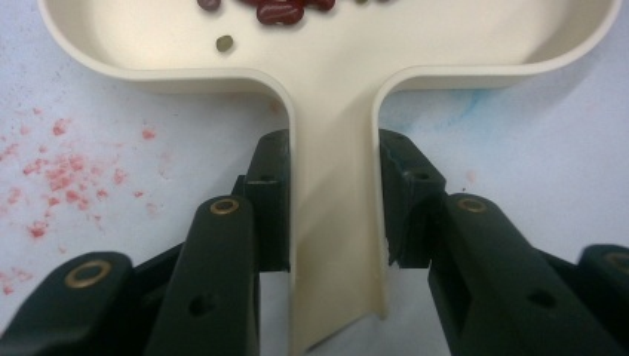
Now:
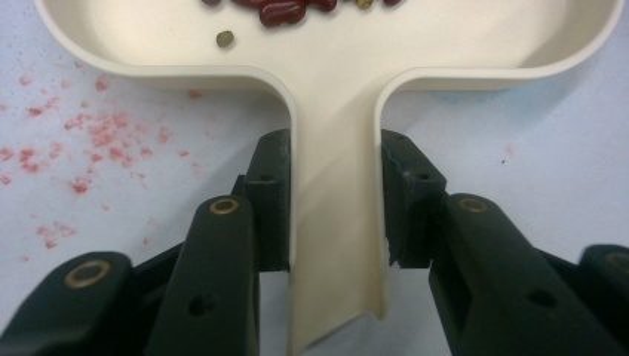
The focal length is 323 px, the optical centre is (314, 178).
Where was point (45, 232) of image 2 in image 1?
[2, 278]
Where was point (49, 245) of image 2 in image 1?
[6, 291]
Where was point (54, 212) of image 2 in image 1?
[11, 258]
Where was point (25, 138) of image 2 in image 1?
out of view
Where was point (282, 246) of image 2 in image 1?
on the gripper
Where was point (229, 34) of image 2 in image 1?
moved
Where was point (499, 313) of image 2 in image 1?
on the gripper
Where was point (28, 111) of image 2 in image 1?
out of view
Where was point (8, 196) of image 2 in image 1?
out of view
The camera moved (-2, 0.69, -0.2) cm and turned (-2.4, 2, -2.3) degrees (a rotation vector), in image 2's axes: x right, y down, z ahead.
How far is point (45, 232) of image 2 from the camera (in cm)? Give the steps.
Same point in image 1: (2, 278)
Lens distortion: small
Corrected for the turn = (2, 278) rotated by (2.4, -2, 2.3) degrees = (-20, 254)
Disparity in x = -20 - 45 = -65 px
Pixels from centre = -20 - 314 = -334 px
Depth = (focal length × move right - pixels from centre × move ahead) / disparity = (323 × (-2) - (-334) × (-0.2)) / (-65) = (-646 - 66.8) / (-65) = -712.8 / (-65) = 11.0 cm
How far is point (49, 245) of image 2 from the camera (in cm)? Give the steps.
Same point in image 1: (6, 291)
Lens distortion: small
Corrected for the turn = (6, 291) rotated by (2.4, -2, 2.3) degrees = (-16, 267)
Disparity in x = -16 - 49 = -65 px
Pixels from centre = -16 - 314 = -330 px
Depth = (focal length × move right - pixels from centre × move ahead) / disparity = (323 × (-2) - (-330) × (-0.2)) / (-65) = (-646 - 66) / (-65) = -712 / (-65) = 11.0 cm
